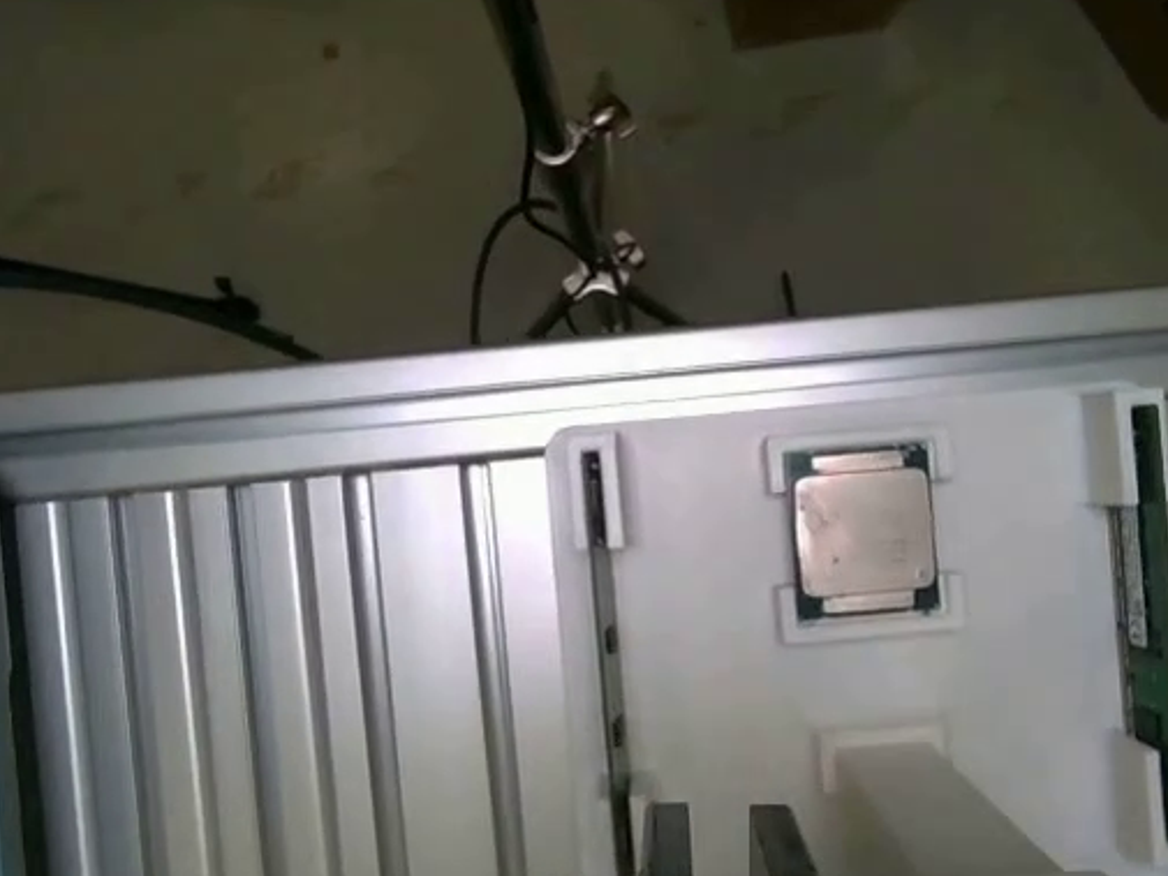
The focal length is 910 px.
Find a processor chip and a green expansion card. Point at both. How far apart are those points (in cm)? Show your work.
Processor chip: pixel (859, 505), depth ~ 28.0 cm
Green expansion card: pixel (1136, 528), depth ~ 27.8 cm
Difference in the image plane ~ 8.5 cm
Depth difference = 28.0 - 27.8 = 0.2 cm
Total distance = sqrt(difference in the image plane**2 + depth difference**2) = sqrt(8.5**2 + 0.2**2) = 8.5 cm
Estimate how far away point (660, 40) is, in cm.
116.6
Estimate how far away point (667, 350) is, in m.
0.304
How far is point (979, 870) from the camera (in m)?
0.177
